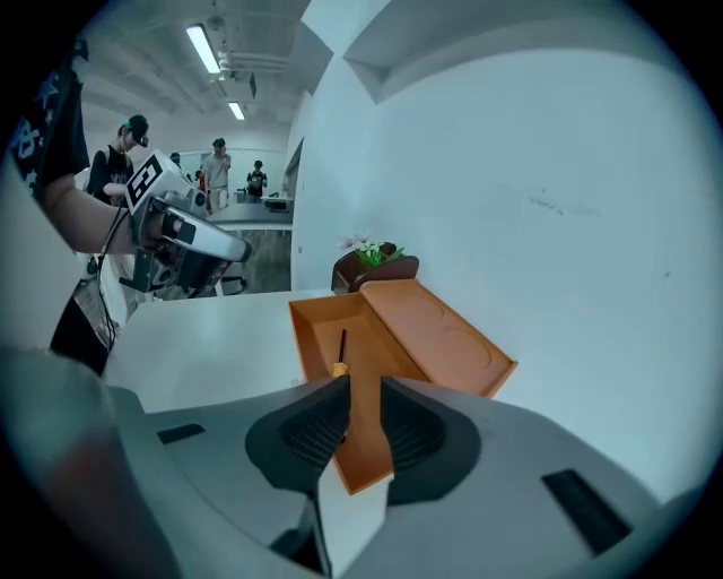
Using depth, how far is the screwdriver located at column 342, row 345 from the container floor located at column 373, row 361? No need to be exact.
6 cm
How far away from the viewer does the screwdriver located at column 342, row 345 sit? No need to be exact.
27 cm
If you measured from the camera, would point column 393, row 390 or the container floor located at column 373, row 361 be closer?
Point column 393, row 390
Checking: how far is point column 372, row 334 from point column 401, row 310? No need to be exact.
7 cm
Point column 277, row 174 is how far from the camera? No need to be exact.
434 cm
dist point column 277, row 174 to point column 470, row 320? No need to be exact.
613 cm
